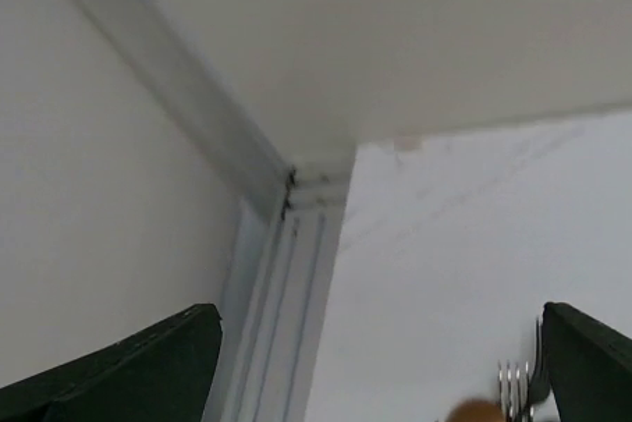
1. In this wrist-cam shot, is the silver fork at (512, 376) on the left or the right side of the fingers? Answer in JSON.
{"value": "right"}
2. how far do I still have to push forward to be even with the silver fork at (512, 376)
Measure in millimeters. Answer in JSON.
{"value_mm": 100}
